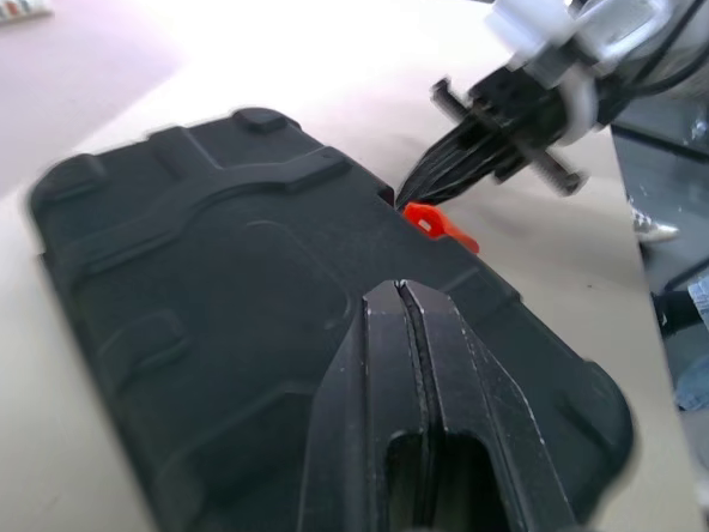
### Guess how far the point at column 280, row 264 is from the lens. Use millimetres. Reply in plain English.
180mm.

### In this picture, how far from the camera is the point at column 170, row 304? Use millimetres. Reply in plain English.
Somewhere near 166mm.

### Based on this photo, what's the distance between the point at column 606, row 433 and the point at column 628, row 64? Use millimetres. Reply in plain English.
About 191mm apart.

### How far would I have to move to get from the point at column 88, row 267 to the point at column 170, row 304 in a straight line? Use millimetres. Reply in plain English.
Close to 39mm.

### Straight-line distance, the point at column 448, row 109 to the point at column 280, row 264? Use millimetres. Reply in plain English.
That's roughly 155mm.

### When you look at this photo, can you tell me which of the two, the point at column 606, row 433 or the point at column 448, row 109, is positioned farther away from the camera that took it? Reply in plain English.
the point at column 448, row 109

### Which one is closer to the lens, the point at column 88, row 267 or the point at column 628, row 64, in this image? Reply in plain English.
That's the point at column 88, row 267.

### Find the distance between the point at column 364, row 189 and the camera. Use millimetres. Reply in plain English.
216mm.

